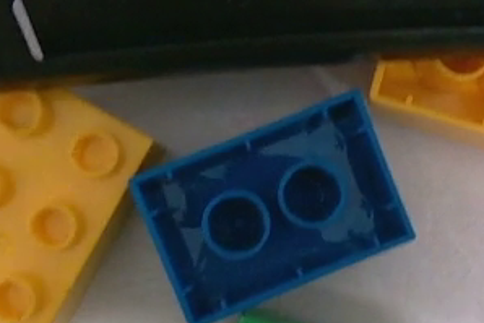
1. How broad is the blue lego at (285, 205) in cm?
Approx. 3.1 cm.
2. How long would the blue lego at (285, 205) be if I held it up to a ruler in cm?
Approx. 4.7 cm.
3. Could you estimate how far the orange lego at (17, 226) is from the camera in cm?
Approx. 12.2 cm.
4. need distance the orange lego at (17, 226) to the blue lego at (285, 205)
In cm, please.
Approx. 5.2 cm.
